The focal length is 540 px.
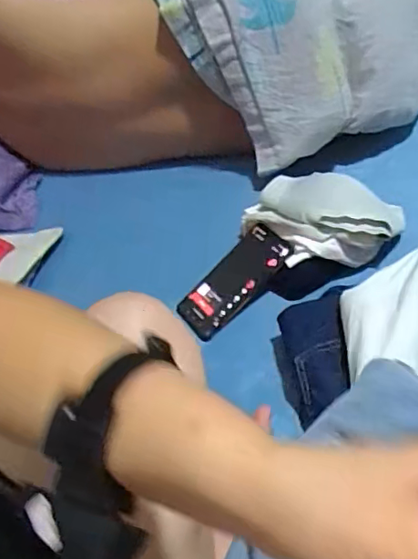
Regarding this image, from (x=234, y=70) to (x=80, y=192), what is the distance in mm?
382

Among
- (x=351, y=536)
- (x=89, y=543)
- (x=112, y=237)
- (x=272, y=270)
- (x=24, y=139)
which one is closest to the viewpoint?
(x=351, y=536)

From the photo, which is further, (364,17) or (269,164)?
(269,164)

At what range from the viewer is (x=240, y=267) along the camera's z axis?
0.74m

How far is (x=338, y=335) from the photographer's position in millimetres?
592

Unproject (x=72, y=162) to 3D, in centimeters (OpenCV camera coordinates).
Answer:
(-26.3, -22.6, 106.8)

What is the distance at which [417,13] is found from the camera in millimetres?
805

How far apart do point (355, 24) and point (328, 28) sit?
4.0 cm

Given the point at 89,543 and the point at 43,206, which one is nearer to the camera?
the point at 89,543

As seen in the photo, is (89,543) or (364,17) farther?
(364,17)

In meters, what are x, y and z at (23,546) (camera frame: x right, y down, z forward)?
(-0.127, 0.183, 0.378)

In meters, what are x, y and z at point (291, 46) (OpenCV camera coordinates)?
(0.117, -0.326, 0.761)

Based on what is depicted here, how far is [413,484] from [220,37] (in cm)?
71.2

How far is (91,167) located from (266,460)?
3.029ft

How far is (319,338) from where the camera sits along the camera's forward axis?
60.1 cm

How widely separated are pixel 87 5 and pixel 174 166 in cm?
28.8

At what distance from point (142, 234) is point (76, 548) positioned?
70.4 centimetres

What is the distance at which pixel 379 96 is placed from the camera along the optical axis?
80.8 centimetres

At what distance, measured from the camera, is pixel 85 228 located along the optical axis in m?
0.97

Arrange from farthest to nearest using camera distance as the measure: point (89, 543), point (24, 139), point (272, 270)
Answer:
1. point (24, 139)
2. point (272, 270)
3. point (89, 543)

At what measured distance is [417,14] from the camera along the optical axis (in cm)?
80.5

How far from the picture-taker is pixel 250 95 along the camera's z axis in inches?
32.03

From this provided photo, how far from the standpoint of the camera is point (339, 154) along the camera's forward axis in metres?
0.90
